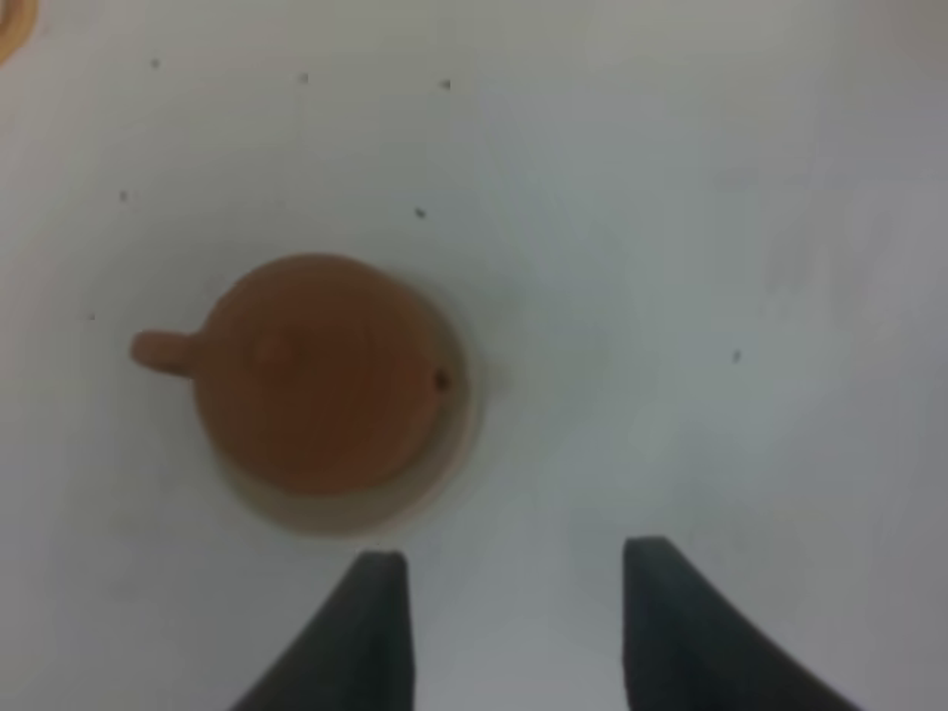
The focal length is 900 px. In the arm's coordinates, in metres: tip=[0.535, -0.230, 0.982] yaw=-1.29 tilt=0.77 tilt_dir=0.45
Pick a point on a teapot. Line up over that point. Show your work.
Teapot: pixel (319, 369)
Going straight down, the gripper lands at: (559, 657)
Gap right in the picture ≈ -0.074 m
Gap up in the picture ≈ 0.089 m
Picture right, in the arm's axes = (cos(yaw), sin(yaw)) = (cos(-1.29), sin(-1.29)) = (0.277, -0.961)
Picture up, in the arm's axes = (-sin(yaw), cos(yaw)) = (0.961, 0.277)
Move = gap right * picture right + gap up * picture up = -0.074 * (0.277, -0.961) + 0.089 * (0.961, 0.277) = (0.065, 0.096) m
Target = tip + move = (0.535, -0.230) + (0.065, 0.096) = (0.600, -0.134) m
Length of the move = sqrt(0.065^2 + 0.096^2) = 0.116 m
Lined up already (within 0.02 m)? 0.116 >= 0.02, so no
